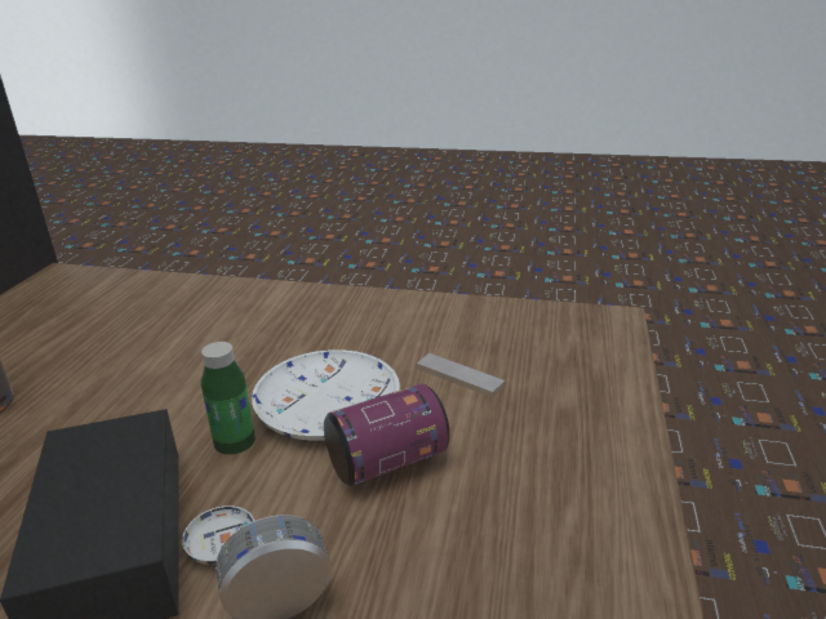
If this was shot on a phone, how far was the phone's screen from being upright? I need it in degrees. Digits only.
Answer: 29
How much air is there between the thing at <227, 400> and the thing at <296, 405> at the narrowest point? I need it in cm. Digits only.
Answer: 0.8
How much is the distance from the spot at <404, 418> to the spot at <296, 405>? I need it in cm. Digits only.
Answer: 18.2
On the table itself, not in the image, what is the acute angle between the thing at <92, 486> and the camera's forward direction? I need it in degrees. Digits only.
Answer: 17
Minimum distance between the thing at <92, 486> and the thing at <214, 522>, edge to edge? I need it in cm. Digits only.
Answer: 0.5
